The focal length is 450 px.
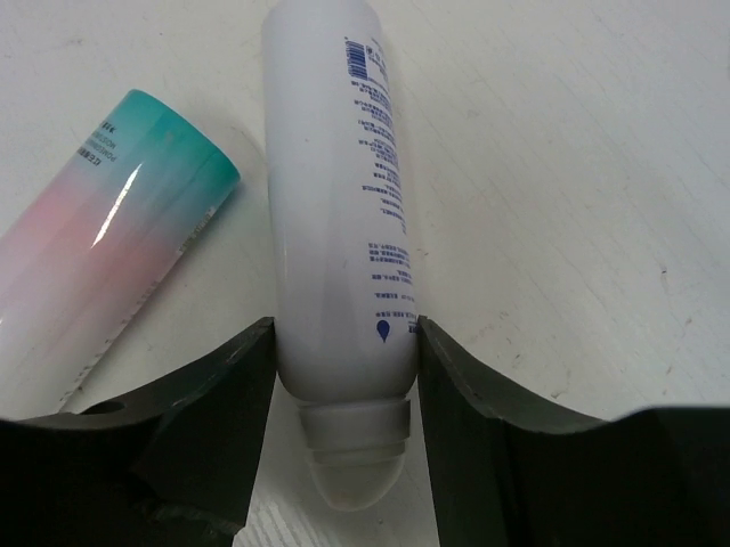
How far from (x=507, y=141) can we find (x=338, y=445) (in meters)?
0.13

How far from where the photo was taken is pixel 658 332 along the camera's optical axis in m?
0.15

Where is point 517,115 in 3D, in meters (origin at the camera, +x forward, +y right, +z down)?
(0.175, 0.060, -0.065)

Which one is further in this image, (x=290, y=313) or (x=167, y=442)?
(x=290, y=313)

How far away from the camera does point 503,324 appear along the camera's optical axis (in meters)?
0.16

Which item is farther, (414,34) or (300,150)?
(414,34)

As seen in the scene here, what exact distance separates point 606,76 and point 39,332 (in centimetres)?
21.8

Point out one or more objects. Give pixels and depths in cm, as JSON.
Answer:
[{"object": "white tube", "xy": [331, 171], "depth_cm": 13.1}, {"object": "worktop", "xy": [570, 171], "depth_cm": 16.9}]

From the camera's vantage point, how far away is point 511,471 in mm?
59

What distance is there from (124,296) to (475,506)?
0.390ft

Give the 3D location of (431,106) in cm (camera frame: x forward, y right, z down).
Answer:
(17.7, 2.6, -6.9)

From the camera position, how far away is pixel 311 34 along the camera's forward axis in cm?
14.0

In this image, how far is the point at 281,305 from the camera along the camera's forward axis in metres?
0.13

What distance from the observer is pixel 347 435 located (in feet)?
0.39

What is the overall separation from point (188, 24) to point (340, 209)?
130 millimetres

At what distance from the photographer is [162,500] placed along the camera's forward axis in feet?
0.23

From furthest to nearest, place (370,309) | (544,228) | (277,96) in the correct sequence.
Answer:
(544,228) > (277,96) > (370,309)

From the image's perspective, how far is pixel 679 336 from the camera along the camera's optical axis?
6.09 inches
